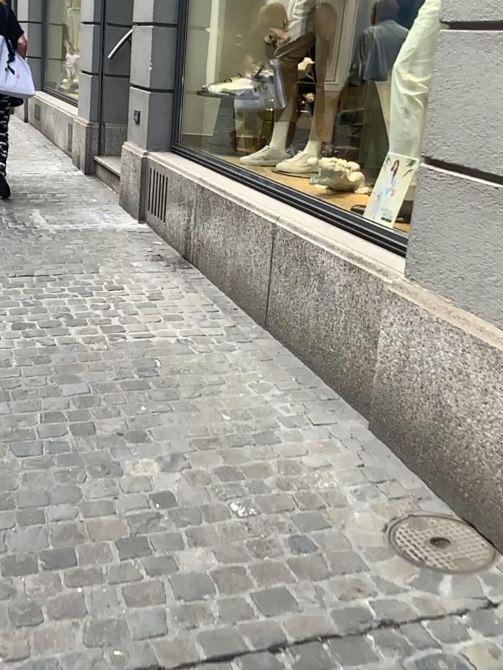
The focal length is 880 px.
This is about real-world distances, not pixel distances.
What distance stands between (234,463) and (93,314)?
4.75ft

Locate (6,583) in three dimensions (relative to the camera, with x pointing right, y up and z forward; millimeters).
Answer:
(-579, -586, 2106)

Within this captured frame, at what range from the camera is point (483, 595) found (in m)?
2.22

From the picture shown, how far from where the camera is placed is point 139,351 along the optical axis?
358 centimetres

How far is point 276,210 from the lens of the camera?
3.91 meters

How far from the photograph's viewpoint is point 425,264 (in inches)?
109

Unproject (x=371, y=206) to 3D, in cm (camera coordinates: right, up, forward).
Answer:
(50, 54, 365)

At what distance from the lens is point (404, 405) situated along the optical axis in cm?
287

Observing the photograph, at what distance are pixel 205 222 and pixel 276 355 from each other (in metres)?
1.15

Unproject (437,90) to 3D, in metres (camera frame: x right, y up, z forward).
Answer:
(0.57, 0.74, 2.65)

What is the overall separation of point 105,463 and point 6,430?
15.3 inches

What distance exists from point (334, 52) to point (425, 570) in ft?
11.1

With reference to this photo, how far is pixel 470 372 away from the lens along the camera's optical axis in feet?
8.22

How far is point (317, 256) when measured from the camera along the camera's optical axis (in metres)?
3.45

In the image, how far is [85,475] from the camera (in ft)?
8.61

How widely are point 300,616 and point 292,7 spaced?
371cm

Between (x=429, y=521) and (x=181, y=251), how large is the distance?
2751mm

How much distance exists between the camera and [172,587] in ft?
7.06
